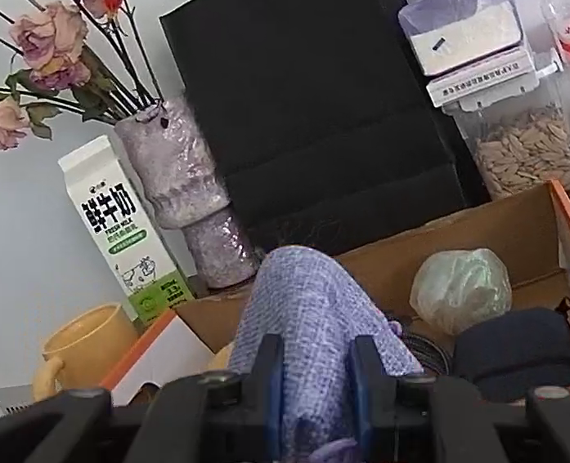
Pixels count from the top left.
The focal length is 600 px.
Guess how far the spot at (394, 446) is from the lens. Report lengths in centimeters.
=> 9 centimeters.
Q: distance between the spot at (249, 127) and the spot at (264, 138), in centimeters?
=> 2 centimeters.
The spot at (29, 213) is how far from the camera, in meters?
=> 1.00 meters.
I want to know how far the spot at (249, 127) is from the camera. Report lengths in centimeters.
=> 65 centimeters.
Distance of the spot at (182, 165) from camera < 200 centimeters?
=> Yes.
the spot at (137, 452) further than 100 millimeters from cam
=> No.
